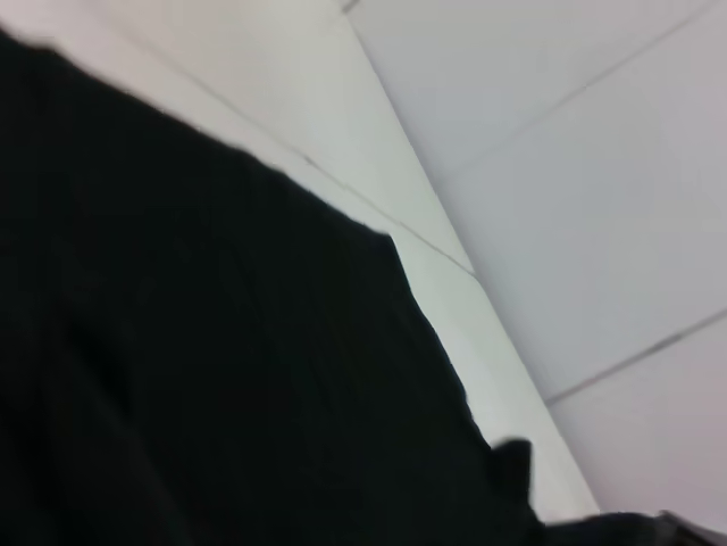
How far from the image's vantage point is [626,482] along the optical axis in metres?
0.905

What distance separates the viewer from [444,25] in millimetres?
1185

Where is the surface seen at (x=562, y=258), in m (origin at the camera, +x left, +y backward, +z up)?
(-0.300, -1.007, 0.026)

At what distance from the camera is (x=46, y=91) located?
0.326 metres

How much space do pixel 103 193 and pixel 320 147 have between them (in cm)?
40.7

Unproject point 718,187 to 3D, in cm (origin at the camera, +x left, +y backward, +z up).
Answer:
(-48.1, -92.9, 11.9)

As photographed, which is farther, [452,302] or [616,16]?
[616,16]

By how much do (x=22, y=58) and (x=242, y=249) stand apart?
146 mm

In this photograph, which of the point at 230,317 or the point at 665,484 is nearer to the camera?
the point at 230,317

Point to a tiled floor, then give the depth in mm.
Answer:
[591, 171], 1014 mm

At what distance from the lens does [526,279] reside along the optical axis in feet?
3.368

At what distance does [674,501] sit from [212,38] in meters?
0.763

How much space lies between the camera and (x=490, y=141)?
1101 millimetres

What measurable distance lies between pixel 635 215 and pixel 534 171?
163mm

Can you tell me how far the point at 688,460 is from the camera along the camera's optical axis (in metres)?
0.877

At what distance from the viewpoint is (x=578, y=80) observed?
1.052m

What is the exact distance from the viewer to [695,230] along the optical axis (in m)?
0.931
